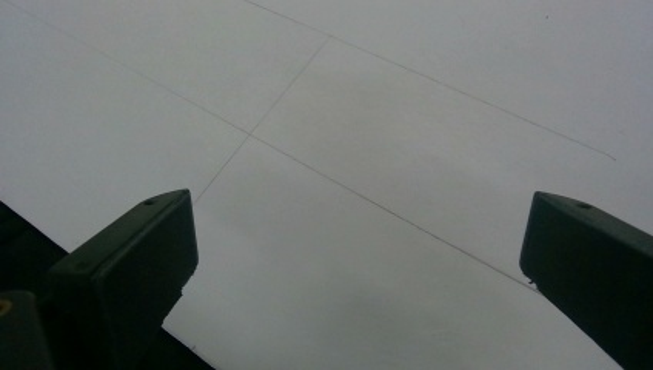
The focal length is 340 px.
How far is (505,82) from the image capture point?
0.21m

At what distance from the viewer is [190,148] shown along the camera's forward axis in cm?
20.3

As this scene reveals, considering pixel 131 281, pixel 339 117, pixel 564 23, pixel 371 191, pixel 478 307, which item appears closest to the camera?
pixel 131 281

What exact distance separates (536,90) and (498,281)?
12.6 centimetres

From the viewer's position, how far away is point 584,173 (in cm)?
18.7

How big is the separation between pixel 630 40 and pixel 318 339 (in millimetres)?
277

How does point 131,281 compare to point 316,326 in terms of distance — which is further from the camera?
point 316,326

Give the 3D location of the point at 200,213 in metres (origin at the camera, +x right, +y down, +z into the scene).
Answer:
(-0.070, 0.016, 0.187)

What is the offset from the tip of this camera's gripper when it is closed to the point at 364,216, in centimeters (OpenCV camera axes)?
(1.2, 1.1, 7.0)

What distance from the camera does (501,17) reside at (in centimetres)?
23.6

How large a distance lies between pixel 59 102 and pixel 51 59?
4.1 centimetres

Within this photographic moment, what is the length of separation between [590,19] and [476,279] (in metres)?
0.21

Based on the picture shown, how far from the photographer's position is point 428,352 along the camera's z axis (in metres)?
0.15

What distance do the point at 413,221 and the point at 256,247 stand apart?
8.5 cm

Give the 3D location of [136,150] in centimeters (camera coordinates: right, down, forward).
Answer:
(-11.6, -2.1, 20.4)

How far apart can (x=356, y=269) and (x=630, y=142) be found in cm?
17.7

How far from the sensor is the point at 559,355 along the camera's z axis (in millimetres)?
152

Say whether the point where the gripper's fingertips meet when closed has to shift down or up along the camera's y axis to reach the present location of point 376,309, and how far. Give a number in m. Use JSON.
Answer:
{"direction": "down", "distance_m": 0.054}

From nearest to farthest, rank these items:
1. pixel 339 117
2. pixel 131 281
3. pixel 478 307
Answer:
pixel 131 281 → pixel 478 307 → pixel 339 117

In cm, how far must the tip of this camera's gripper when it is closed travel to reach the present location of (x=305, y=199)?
7.8

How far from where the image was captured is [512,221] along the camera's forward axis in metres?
0.18

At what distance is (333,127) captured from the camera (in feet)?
0.67

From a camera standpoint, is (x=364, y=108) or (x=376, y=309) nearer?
(x=376, y=309)

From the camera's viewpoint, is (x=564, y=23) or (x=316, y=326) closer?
(x=316, y=326)

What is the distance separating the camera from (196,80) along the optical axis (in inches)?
8.80

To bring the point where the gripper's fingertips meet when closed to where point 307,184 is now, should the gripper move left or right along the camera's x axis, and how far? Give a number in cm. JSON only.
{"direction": "left", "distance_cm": 1.9}

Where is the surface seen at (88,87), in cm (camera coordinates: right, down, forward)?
(-16.1, -6.6, 22.5)
